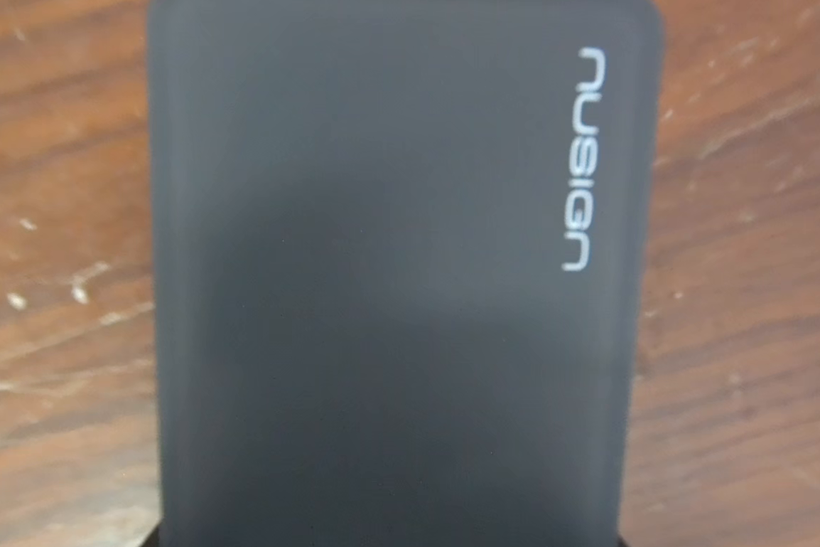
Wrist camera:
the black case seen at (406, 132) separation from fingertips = 3 in
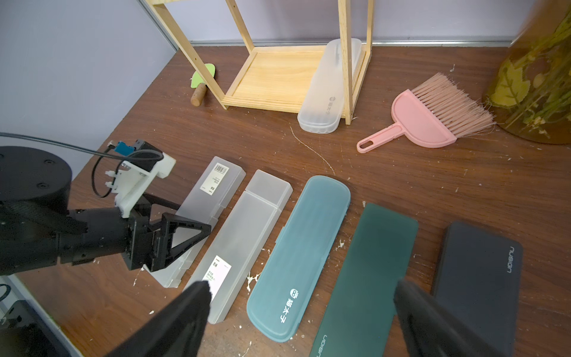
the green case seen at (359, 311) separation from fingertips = 7 in
